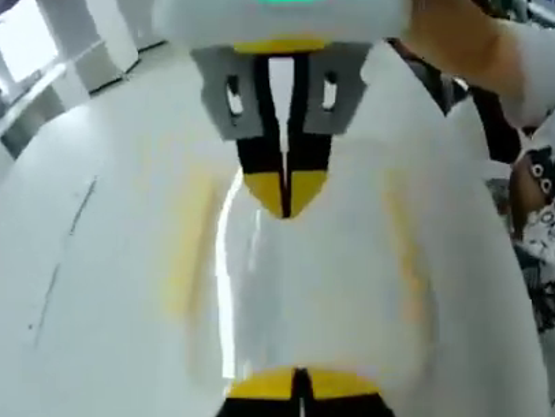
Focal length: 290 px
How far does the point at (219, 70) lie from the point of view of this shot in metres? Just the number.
0.125

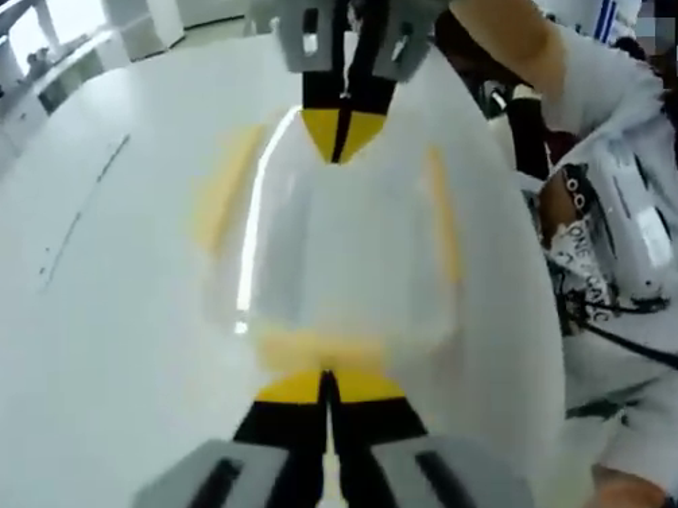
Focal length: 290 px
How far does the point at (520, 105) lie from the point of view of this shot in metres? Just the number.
0.737

